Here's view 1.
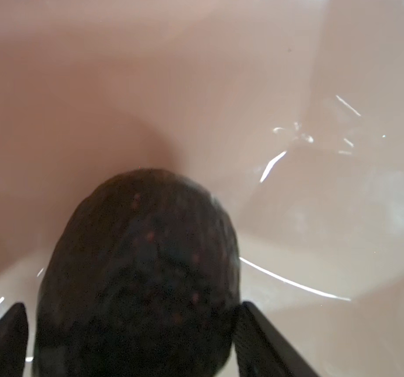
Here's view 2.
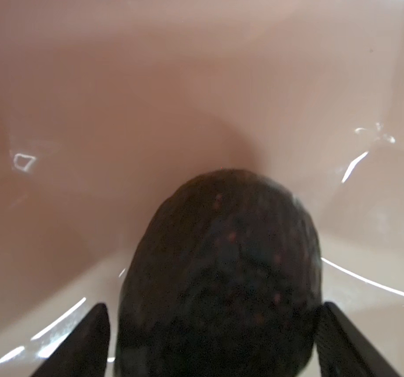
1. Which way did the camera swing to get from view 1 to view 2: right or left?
Left.
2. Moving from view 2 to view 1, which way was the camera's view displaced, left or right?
Right.
